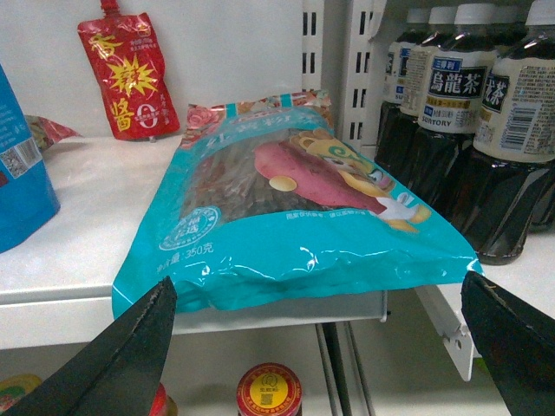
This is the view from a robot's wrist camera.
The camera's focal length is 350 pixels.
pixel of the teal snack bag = [287, 217]
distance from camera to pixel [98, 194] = 343 mm.
